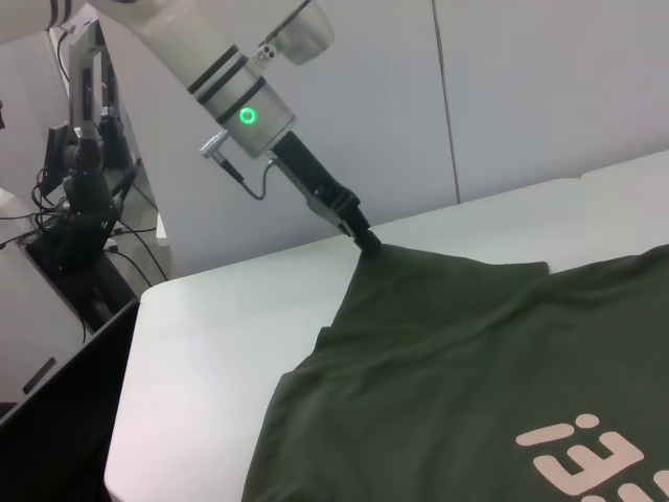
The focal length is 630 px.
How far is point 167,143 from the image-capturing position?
79.9 cm

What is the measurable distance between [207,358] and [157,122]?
340mm

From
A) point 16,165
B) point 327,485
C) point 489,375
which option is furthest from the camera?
point 16,165

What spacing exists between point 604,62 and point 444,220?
1.038 feet

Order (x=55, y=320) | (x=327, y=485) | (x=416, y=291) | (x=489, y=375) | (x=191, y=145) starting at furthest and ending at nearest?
(x=55, y=320)
(x=191, y=145)
(x=416, y=291)
(x=489, y=375)
(x=327, y=485)

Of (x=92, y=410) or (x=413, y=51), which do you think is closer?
(x=92, y=410)

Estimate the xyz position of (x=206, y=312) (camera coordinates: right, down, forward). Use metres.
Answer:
(-0.147, 0.064, 0.693)

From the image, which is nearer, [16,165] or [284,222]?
[284,222]

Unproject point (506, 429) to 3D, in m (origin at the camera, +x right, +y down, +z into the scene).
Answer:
(0.105, 0.111, 0.402)

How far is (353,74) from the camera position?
0.810 meters

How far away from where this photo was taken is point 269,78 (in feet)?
2.605

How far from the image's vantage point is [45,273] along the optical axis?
168.7 cm

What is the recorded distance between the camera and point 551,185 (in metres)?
0.856

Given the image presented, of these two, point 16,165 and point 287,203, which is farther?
point 16,165

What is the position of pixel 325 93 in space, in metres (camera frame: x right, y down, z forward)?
(-0.019, -0.205, 0.812)

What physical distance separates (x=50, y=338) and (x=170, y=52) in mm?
1371

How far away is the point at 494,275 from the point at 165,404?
328 millimetres

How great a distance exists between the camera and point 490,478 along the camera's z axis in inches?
14.37

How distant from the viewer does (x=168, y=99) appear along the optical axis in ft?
2.561

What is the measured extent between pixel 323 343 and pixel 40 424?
28.1cm

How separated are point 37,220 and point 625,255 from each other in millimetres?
1406

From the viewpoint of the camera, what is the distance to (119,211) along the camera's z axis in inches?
61.15

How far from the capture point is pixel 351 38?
2.607ft
